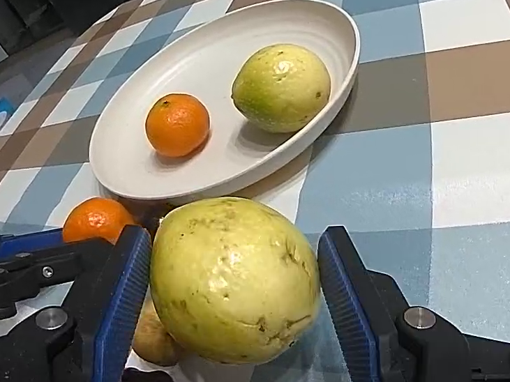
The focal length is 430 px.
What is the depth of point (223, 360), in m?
0.106
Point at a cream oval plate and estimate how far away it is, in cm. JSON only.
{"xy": [214, 62], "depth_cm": 34.6}
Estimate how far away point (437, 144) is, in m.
0.195
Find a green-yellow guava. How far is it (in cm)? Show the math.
Pixel: (282, 88)
Endpoints: (248, 121), (315, 54)
Size in pixels = √((315 - 248)² + (121 - 54)²) = 95 px
Physical size ≈ 5.1 cm
Depth = focal length · physical size / size in pixels = 430 · 5.1 / 95 = 23.1 cm
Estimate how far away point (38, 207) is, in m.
0.321
